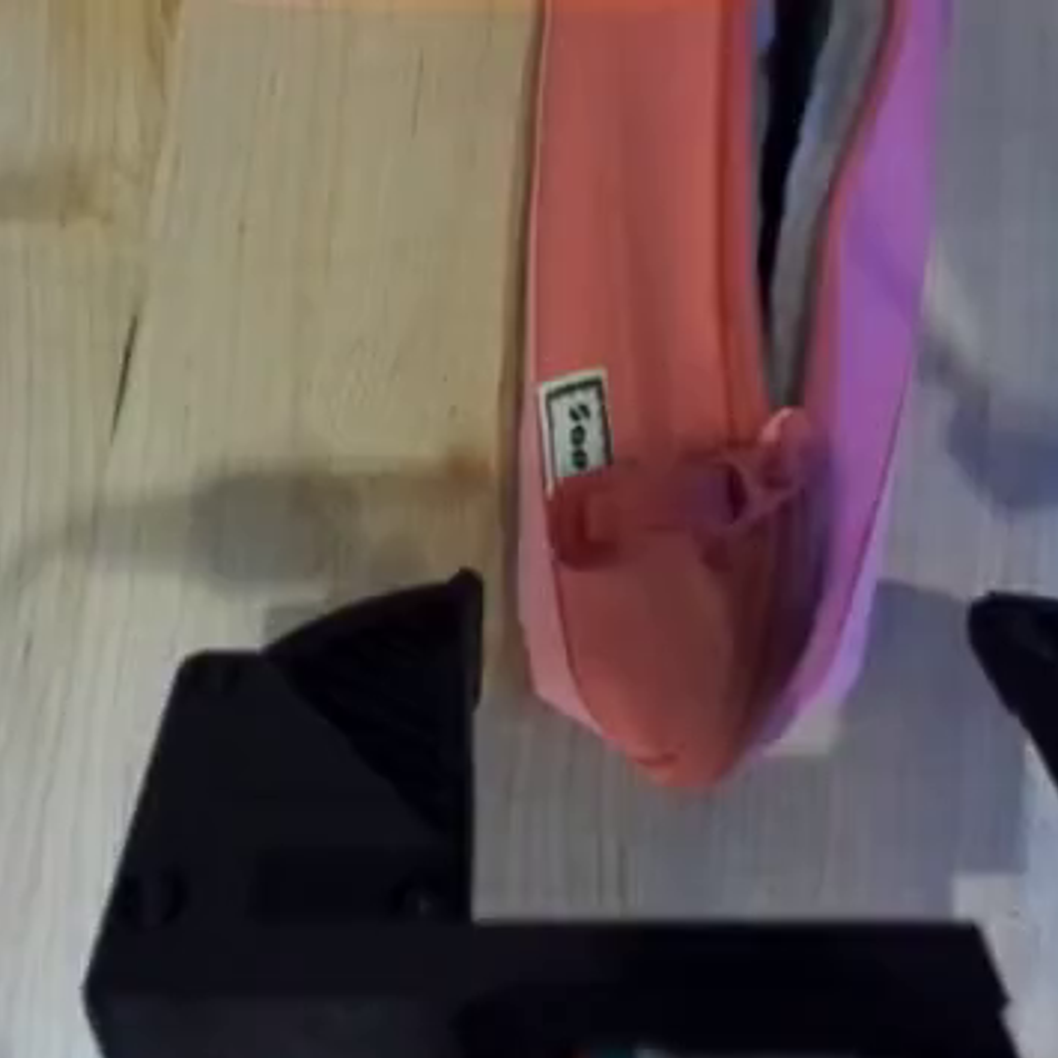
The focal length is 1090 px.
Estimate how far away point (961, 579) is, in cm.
26.4
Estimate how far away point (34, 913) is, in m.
0.25
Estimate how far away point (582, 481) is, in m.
0.20
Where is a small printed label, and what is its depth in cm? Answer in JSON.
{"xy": [576, 442], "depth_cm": 20.2}
